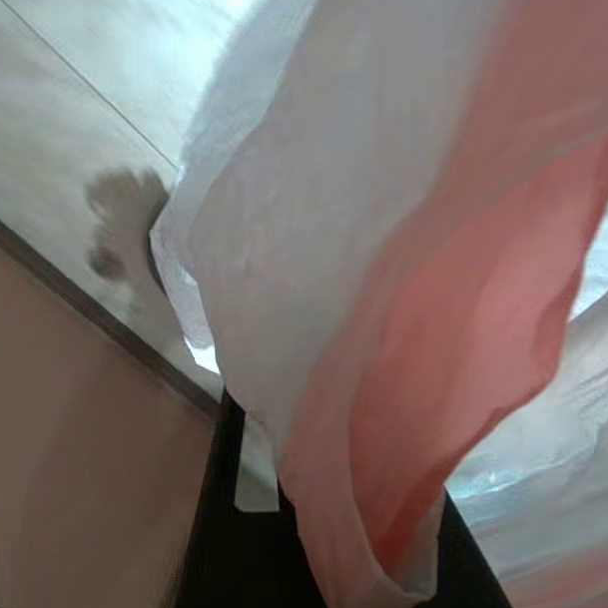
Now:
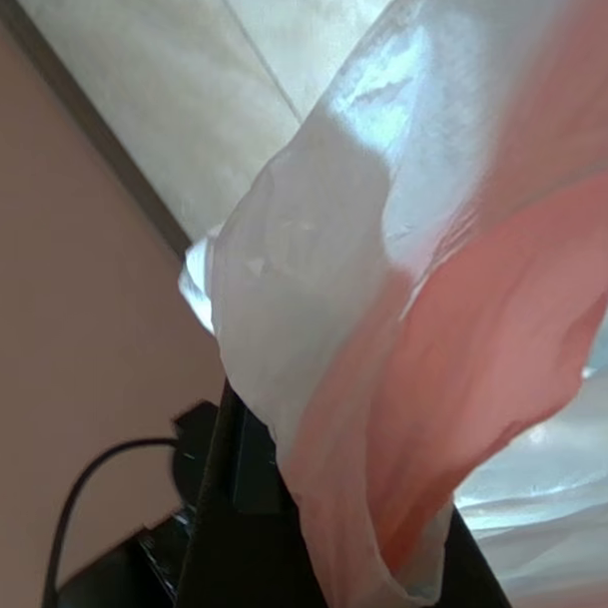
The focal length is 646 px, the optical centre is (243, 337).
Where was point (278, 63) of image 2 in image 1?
[83, 64]
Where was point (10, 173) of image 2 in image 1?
out of view
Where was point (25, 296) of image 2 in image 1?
out of view
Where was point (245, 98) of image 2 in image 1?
[63, 106]
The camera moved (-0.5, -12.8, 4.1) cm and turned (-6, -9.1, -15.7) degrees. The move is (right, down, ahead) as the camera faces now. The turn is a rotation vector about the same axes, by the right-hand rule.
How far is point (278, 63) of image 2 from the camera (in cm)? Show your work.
Same point in image 1: (83, 64)
Lens distortion: small
Corrected for the turn = (83, 64) rotated by (6, 9.1, 15.7) degrees = (273, -34)
Shift in y = -34 − 63 = -97 px
Pixels from centre = -34 − 337 = -371 px
Depth = (focal length × move down − pixels from centre × move ahead) ÷ shift = (646 × (-12.8) − (-371) × 4.1) ÷ (-97) = (-8268.8 − (-1521.1)) ÷ (-97) = -6747.7 ÷ (-97) = 69.6 cm
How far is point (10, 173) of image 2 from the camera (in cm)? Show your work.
Same point in image 1: out of view, so can't triangulate
Estimated depth ≈ 83.9 cm
